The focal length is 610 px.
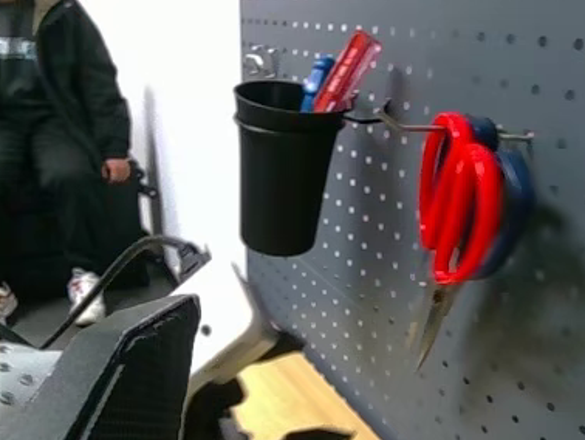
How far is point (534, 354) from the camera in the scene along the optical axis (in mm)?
345

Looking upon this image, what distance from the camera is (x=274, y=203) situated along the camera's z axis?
466mm

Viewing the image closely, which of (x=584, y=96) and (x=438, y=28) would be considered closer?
(x=584, y=96)

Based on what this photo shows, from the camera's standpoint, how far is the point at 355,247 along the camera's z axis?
21.23 inches

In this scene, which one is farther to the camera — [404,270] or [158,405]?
[404,270]

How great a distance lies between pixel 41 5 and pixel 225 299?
172.8 cm

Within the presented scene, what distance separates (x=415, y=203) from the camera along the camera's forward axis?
442 mm

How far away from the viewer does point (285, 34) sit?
61.8 cm

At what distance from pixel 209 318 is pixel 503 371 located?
20.2 cm

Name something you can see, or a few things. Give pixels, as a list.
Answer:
- person (3, 103)

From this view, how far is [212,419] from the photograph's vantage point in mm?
312

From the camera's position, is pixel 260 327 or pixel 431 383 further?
pixel 431 383

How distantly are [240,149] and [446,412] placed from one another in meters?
0.253

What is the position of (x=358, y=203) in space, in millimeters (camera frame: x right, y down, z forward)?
(57, -14, 524)

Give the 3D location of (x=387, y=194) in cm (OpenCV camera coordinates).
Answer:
(7.5, -2.0, 47.6)

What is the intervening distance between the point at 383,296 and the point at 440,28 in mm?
221

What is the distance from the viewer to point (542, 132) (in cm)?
31.9

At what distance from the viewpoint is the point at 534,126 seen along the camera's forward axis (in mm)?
324
